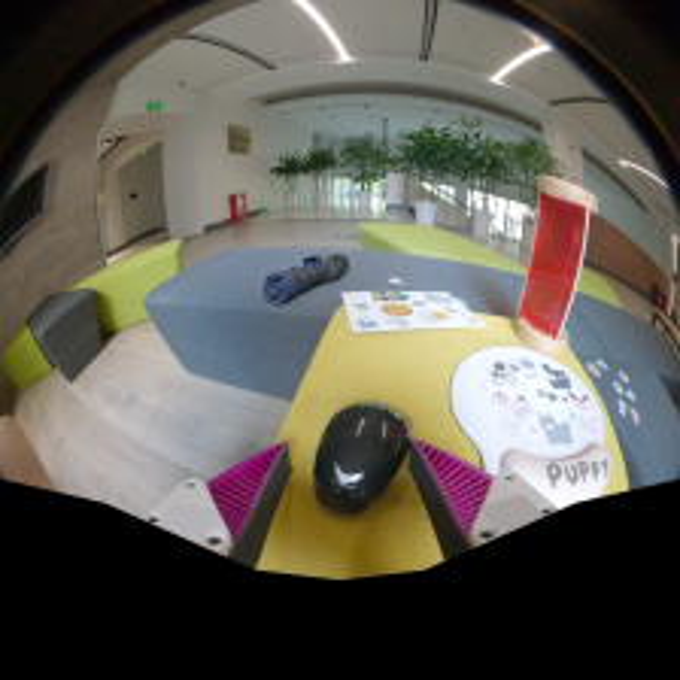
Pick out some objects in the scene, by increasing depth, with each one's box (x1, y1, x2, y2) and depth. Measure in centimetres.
- black computer mouse: [313, 404, 413, 513], 15.1 cm
- white sticker sheet: [343, 291, 486, 334], 40.6 cm
- green bench: [358, 222, 622, 310], 115.7 cm
- green potted plant: [458, 115, 510, 237], 286.0 cm
- green potted plant: [395, 124, 452, 225], 294.2 cm
- red fire extinguisher box: [228, 191, 246, 222], 447.2 cm
- green potted plant: [340, 134, 389, 206], 510.7 cm
- green potted plant: [304, 149, 337, 206], 526.4 cm
- green potted plant: [270, 149, 307, 209], 534.8 cm

